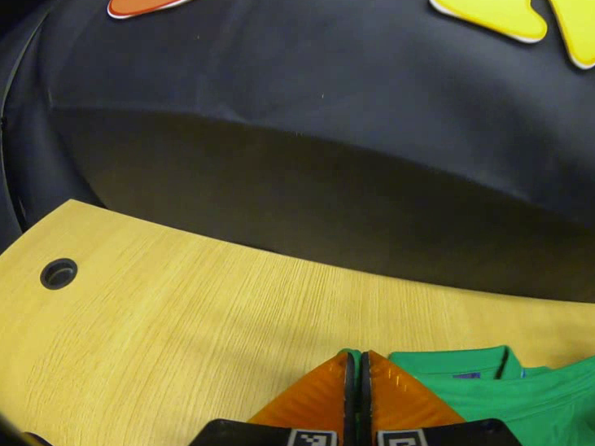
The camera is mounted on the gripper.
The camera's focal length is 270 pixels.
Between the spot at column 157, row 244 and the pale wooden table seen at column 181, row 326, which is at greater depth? The spot at column 157, row 244
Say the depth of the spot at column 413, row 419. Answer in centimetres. Roughly 5.8 cm
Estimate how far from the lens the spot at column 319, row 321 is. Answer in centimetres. Roughly 23.3 cm
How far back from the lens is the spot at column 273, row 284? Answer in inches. Roughly 10.6 in
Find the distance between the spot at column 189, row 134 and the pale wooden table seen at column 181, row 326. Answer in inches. Roughly 7.8 in
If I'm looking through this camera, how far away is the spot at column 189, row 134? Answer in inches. Roughly 8.5 in
